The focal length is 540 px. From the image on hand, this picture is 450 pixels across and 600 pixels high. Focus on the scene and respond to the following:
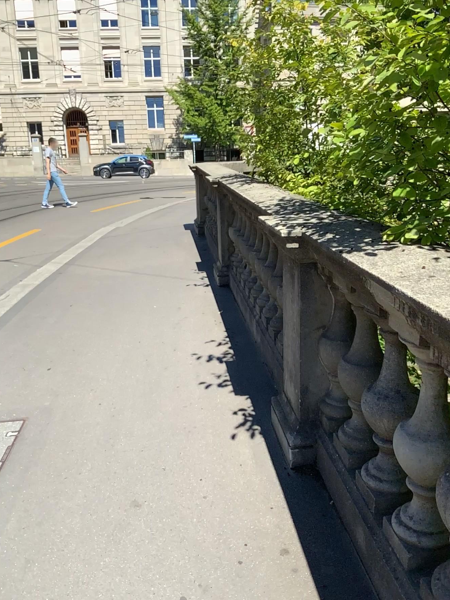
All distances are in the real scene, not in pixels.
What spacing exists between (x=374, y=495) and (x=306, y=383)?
0.66 meters

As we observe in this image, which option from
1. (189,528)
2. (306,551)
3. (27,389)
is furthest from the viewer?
(27,389)

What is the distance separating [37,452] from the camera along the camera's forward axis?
8.60 feet

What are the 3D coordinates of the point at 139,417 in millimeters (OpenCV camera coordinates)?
(-460, 626, 2904)

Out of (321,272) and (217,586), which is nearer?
(217,586)

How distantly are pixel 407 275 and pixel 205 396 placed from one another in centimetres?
198

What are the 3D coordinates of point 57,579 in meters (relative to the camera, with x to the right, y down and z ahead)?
(-0.56, 0.94, 1.83)

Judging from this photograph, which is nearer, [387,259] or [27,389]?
[387,259]

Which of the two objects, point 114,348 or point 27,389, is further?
point 114,348

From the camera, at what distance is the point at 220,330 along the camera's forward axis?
14.0 ft

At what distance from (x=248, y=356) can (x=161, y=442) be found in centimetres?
121

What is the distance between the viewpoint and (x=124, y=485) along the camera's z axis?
2.31 meters

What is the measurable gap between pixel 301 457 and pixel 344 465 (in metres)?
0.31

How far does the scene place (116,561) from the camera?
1889 mm

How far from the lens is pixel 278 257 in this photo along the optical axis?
8.80ft

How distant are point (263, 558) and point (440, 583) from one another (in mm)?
663

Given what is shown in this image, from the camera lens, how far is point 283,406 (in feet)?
8.58

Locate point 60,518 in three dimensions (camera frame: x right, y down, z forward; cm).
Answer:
(-65, 86, 213)

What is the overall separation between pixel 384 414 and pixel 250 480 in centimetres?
82

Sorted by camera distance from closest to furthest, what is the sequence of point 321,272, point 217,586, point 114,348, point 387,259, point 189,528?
1. point 387,259
2. point 217,586
3. point 189,528
4. point 321,272
5. point 114,348

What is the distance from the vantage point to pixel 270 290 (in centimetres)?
334

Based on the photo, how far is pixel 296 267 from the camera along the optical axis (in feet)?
7.63

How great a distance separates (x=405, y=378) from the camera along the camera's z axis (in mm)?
1730
